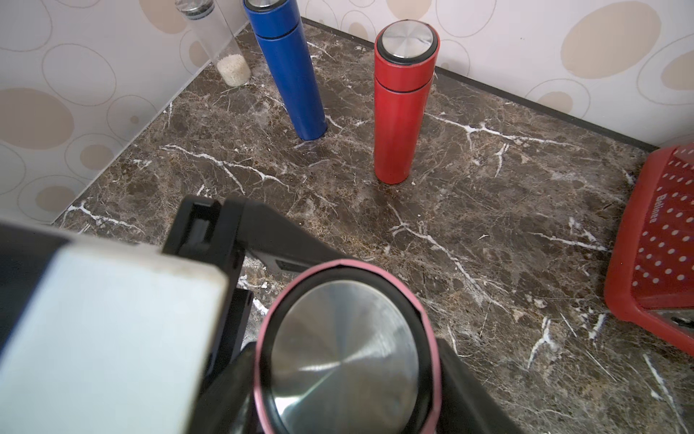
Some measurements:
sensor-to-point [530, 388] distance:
31.4 centimeters
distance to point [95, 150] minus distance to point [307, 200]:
10.3 centimeters
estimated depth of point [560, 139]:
42.9 centimeters
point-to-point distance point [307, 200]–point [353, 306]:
36.6 centimeters
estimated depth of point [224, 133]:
51.2 centimeters
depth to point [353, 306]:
8.4 centimeters
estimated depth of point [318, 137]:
48.0 centimeters
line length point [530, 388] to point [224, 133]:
64.8 centimeters
